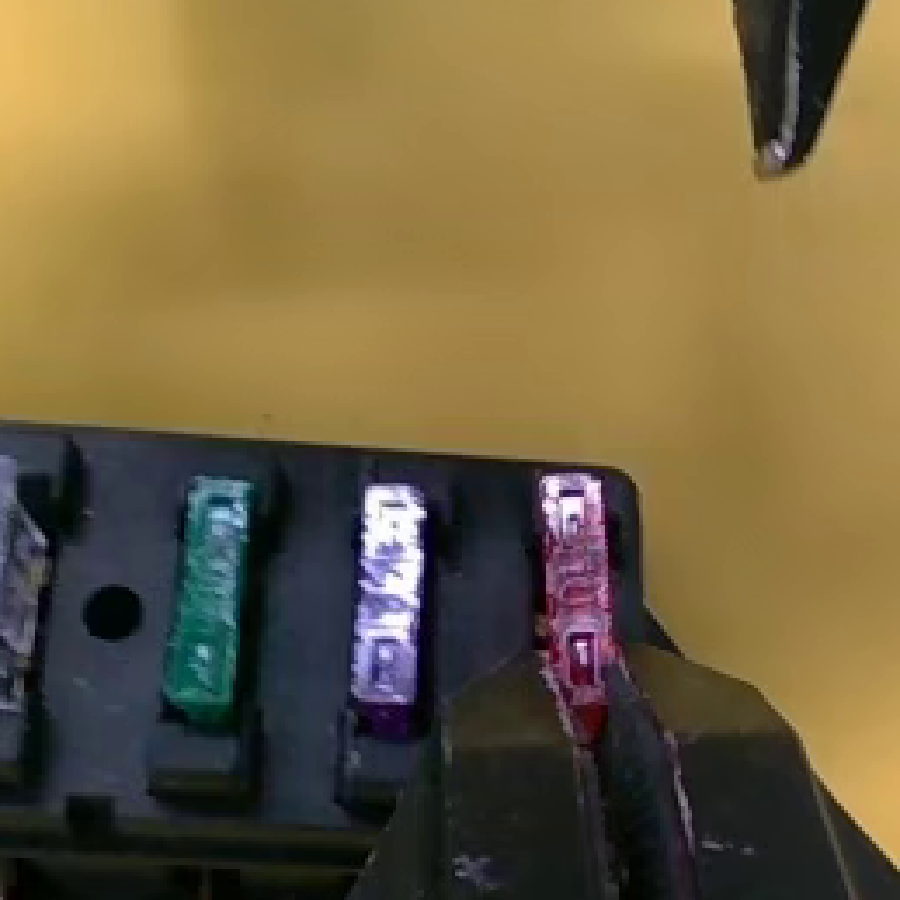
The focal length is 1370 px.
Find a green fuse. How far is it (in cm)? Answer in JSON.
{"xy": [220, 502], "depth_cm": 11.3}
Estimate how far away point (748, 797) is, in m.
0.073
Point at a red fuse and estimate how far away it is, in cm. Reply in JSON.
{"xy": [575, 526], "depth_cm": 11.2}
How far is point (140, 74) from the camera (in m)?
0.160
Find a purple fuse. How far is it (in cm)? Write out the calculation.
Pixel: (397, 519)
Opposite edges: (381, 734), (397, 484)
Size in pixels = √((397 - 381)² + (734 - 484)²) = 251 px
True size ≈ 2.2 cm
Depth = focal length × true size / size in pixels = 1370 × 2.2 / 251 = 12.0 cm
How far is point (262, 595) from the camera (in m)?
0.116
